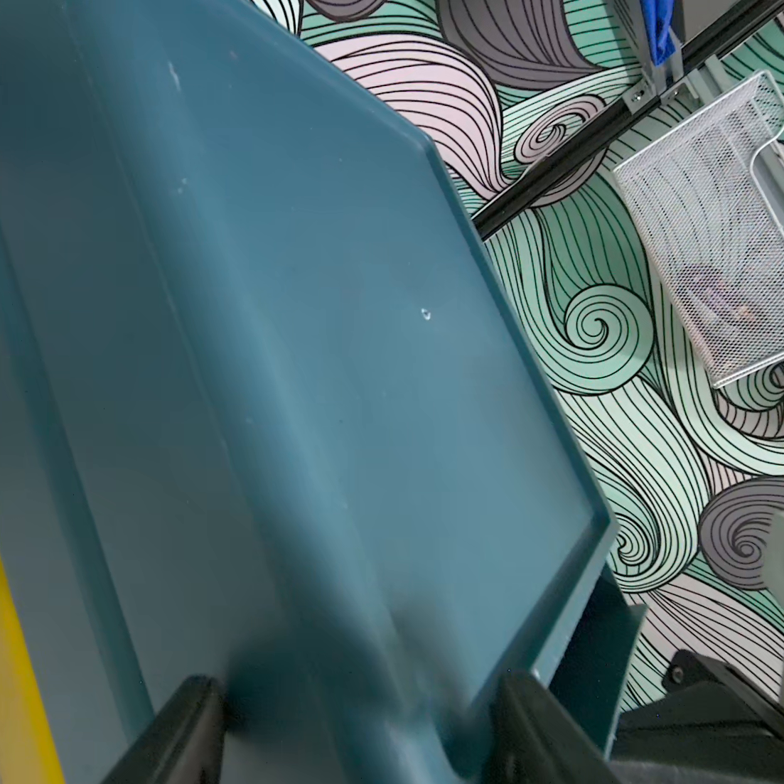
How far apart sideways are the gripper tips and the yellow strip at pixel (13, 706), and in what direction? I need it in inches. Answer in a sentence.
The horizontal offset in the image from the tool tip to the yellow strip at pixel (13, 706) is 5.5 in left.
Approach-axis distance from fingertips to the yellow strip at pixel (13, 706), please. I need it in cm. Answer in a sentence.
The gripper's remaining advance to be level with the yellow strip at pixel (13, 706) is 6.1 cm.
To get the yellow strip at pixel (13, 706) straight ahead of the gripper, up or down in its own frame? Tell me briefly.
Move the gripper down.
